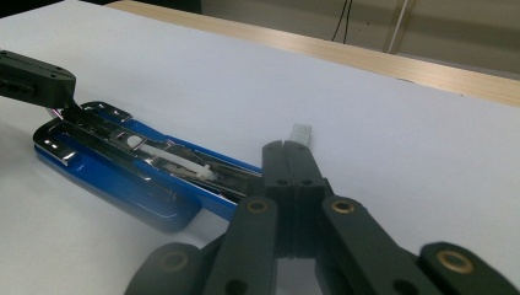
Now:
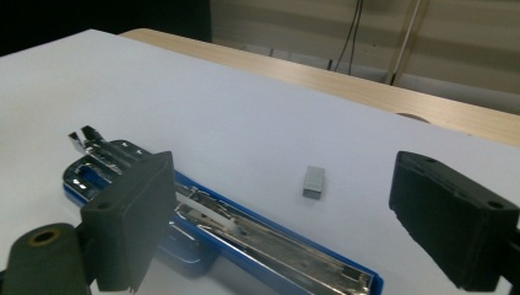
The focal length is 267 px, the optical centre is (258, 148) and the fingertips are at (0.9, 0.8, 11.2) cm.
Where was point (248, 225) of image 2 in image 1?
[225, 171]
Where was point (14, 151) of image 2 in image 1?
out of view
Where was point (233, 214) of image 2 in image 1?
[210, 162]
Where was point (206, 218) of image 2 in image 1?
[181, 168]
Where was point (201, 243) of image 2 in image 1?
[179, 197]
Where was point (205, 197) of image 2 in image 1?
[181, 149]
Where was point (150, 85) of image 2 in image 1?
[131, 51]
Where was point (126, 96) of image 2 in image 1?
[106, 62]
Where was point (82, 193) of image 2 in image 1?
[54, 153]
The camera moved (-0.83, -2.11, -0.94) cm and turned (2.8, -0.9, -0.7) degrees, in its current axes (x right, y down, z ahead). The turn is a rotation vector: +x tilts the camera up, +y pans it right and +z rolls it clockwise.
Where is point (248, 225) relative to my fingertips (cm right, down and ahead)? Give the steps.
In image 1: (225, 171)
Lens distortion: small
Without the rotation = (225, 171) rotated by (-2.8, 0.9, 0.7) degrees = (229, 184)
Parallax in y = 184 - 225 = -41 px
Pixels from centre = 184 - 148 = 36 px
Depth = (focal length × move down - pixels from centre × move ahead) / parallax = (267 × (-2.11) - 36 × (-0.94)) / (-41) = (-563.37 - (-33.84)) / (-41) = -529.53 / (-41) = 12.9 cm
Right of the camera = (x - centre x) × depth / focal length = (248 - 258) × 12.9 / 267 = -0.5 cm
Down from the camera = (y - centre y) × depth / focal length = (225 - 148) × 12.9 / 267 = 3.7 cm
From the fingertips = (right, down, depth) - fingertips = (-0.5, 3.7, 12.9) - (0.9, 0.8, 11.2) = (-1.4, 2.9, 1.7) cm
Would the fingertips close on that exact spot? no
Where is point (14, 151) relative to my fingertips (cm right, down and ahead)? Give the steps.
In image 1: out of view, so can't triangulate
Estimated depth ≈ 23.3 cm
Right of the camera ≈ -21.6 cm
Down from the camera ≈ 0.3 cm
From the fingertips = (right, down, depth) - fingertips = (-21.6, 0.3, 23.3) - (0.9, 0.8, 11.2) = (-22.5, -0.5, 12.1) cm
Would the fingertips close on that exact spot? no
